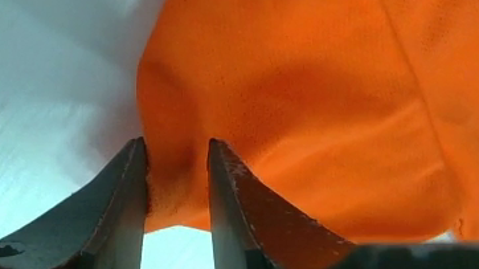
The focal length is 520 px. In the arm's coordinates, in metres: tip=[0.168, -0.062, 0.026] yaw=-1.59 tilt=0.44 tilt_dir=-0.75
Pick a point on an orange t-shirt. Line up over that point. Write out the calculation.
Orange t-shirt: at (380, 21)
Where the gripper would land: (166, 128)
Error right in the picture ≈ 0.074 m
Error up in the picture ≈ 0.023 m
Picture right, in the arm's axes = (cos(yaw), sin(yaw)) = (cos(-1.59), sin(-1.59)) = (-0.019, -1.000)
Picture up, in the arm's axes = (-sin(yaw), cos(yaw)) = (1.000, -0.019)
Move = error right × picture right + error up × picture up = 0.074 × (-0.019, -1.000) + 0.023 × (1.000, -0.019) = (0.022, -0.074) m
New position = tip + move = (0.168, -0.062) + (0.022, -0.074) = (0.190, -0.136) m
Length of the move = √(0.022² + (-0.074)²) = 0.077 m
Lined up before the move (within 0.02 m)? 0.077 ≥ 0.02, so no
